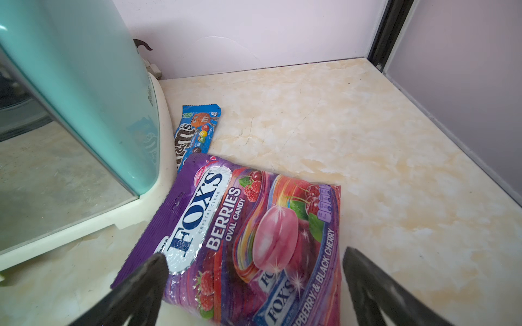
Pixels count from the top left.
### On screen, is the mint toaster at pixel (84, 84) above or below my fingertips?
The mint toaster at pixel (84, 84) appears above the fingertips in the picture.

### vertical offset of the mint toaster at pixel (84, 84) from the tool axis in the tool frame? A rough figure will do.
You'd move 0.07 m up.

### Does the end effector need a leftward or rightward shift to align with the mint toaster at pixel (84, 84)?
The answer is left.

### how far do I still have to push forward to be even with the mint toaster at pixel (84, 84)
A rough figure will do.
Close to 0.05 m.

